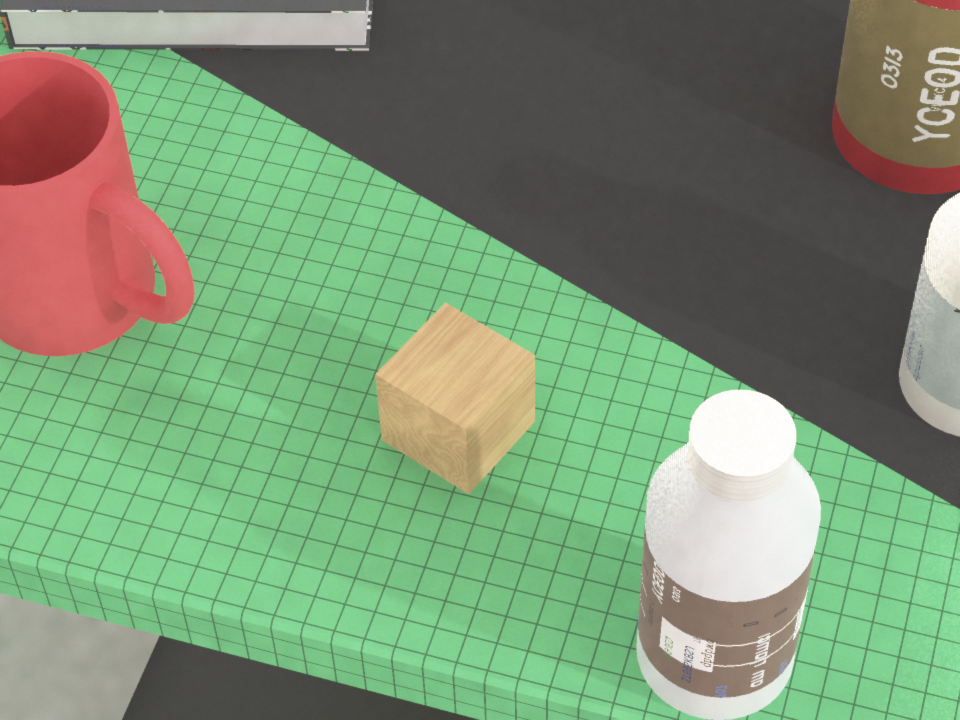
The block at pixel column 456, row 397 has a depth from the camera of 0.732 meters.
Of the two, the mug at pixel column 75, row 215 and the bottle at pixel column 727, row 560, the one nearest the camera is the bottle.
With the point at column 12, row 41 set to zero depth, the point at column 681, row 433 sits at -0.121 meters.
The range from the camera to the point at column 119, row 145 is 0.747 meters.
